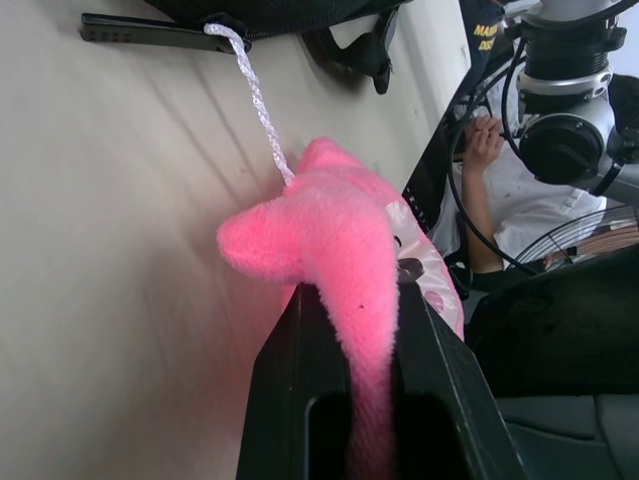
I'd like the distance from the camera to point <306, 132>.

Approximately 184 mm.

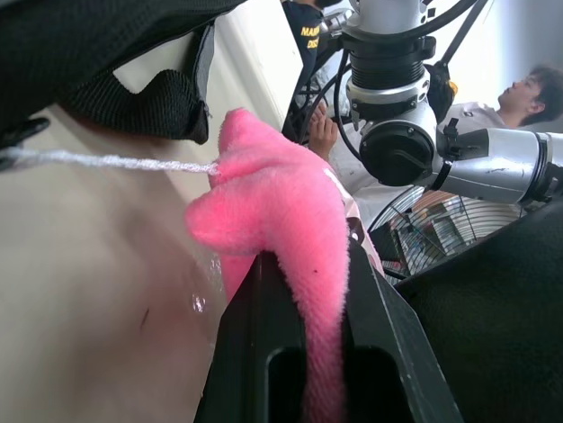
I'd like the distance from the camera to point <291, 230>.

Approximately 66 mm.

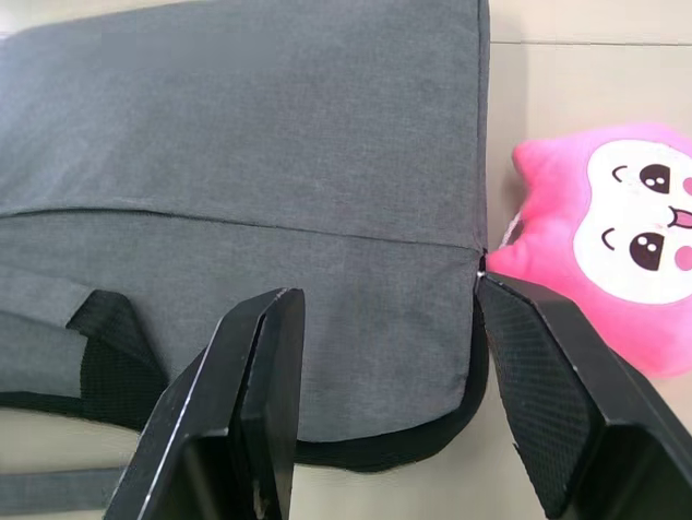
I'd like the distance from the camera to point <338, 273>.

Approximately 172 mm.

